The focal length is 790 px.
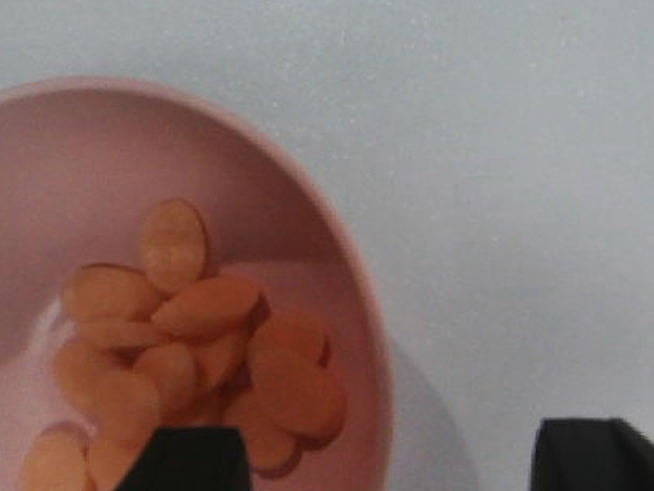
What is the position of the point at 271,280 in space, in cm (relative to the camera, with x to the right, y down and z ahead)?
(-1.5, 1.0, 21.5)

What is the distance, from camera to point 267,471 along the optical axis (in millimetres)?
202

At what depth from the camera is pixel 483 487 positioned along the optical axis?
20.6 centimetres

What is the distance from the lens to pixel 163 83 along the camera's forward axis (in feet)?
0.786

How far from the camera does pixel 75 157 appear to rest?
19.6cm

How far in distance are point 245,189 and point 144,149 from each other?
0.026 meters

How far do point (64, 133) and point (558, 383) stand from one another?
0.457 feet

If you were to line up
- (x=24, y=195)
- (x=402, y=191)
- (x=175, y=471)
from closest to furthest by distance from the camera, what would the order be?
(x=175, y=471), (x=24, y=195), (x=402, y=191)

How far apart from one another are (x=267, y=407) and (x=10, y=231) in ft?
0.263

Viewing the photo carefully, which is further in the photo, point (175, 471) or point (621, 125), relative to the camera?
point (621, 125)

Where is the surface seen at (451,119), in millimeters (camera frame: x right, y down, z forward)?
(36, -36, 224)

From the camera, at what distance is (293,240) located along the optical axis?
0.198m

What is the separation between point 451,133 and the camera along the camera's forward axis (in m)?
0.224

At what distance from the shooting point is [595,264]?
21.1 cm

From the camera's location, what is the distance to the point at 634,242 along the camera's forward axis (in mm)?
210

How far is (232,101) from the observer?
23.5 cm

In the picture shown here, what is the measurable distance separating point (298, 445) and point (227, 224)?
0.061 metres

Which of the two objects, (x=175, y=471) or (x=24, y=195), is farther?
(x=24, y=195)

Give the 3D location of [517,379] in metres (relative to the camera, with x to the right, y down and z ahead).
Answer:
(0.051, 0.036, 0.209)

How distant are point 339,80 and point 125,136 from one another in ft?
0.226

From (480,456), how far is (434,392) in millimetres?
21

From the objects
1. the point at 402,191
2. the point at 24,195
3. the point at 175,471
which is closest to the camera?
the point at 175,471

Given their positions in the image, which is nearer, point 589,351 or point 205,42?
point 589,351
